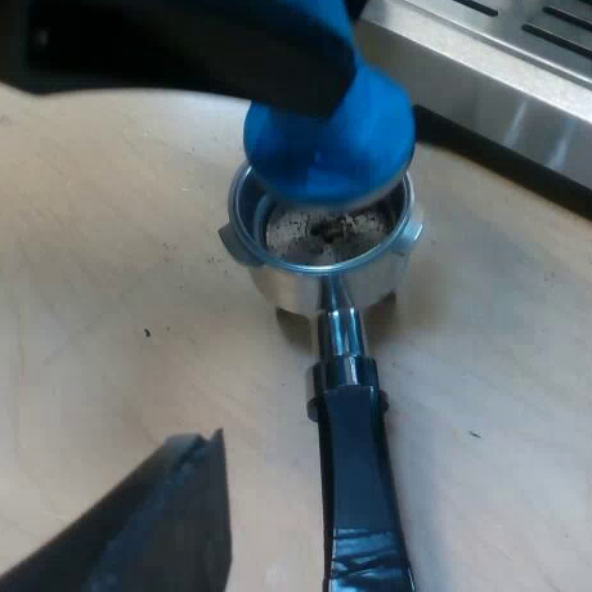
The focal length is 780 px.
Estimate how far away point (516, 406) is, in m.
0.279
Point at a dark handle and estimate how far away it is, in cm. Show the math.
Pixel: (366, 554)
Endpoints: (323, 491), (394, 488)
Size in the image = √((394 - 323)² + (491 - 488)²) = 71 px
Real size ≈ 2.1 cm
Depth = focal length × real size / size in the image = 780 × 2.1 / 71 = 23.1 cm
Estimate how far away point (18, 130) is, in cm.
37.1
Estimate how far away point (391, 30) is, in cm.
32.7
